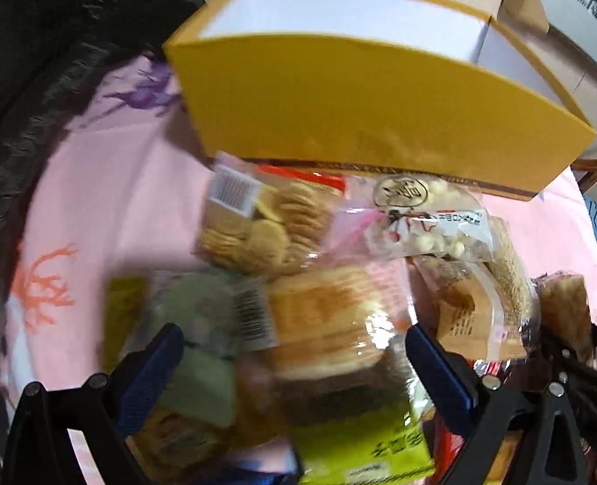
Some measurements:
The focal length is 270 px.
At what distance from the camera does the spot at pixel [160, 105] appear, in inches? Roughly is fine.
The spot at pixel [160, 105] sits about 10 inches away.

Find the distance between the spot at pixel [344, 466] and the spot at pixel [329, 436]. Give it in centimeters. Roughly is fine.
Looks like 2 centimeters.

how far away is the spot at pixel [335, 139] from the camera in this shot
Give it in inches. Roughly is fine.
About 7 inches.

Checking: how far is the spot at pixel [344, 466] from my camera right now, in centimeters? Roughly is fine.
11 centimeters or so.

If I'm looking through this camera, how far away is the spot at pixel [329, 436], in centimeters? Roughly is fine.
That's 12 centimeters.

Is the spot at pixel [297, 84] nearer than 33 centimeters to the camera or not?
yes

